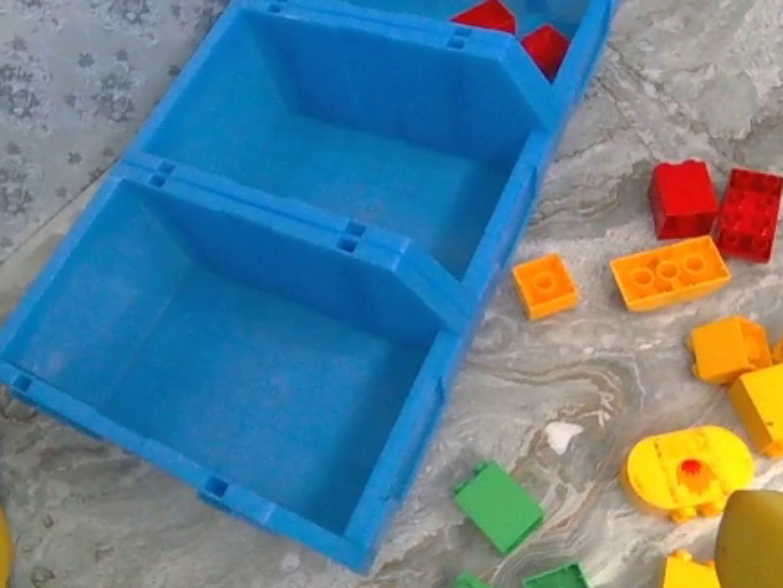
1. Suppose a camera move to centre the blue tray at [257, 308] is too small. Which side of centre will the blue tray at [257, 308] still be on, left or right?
left
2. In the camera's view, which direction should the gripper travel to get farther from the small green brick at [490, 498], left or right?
left
